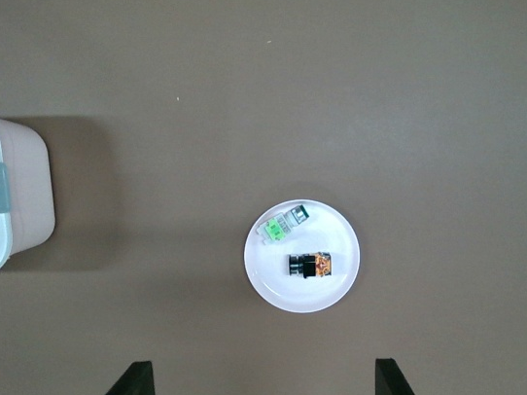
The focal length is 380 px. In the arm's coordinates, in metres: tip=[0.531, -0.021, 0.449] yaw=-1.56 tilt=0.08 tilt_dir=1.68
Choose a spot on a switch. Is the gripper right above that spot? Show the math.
Switch: pixel (311, 266)
Going straight down, the gripper lands at: (301, 232)
Offset right in the image ~ 0.016 m
Offset up in the image ~ -0.051 m
Image right, in the arm's axes = (cos(yaw), sin(yaw)) = (cos(-1.56), sin(-1.56)) = (0.011, -1.000)
Image up, in the arm's axes = (-sin(yaw), cos(yaw)) = (1.000, 0.011)
Move = offset right * image right + offset up * image up = 0.016 * (0.011, -1.000) + (-0.051) * (1.000, 0.011) = (-0.051, -0.017) m
New position = tip + move = (0.531, -0.021) + (-0.051, -0.017) = (0.480, -0.038) m
Length of the move = sqrt((-0.051)**2 + (-0.017)**2) = 0.054 m
Lined up (within 0.02 m)? 0.054 >= 0.02, so no
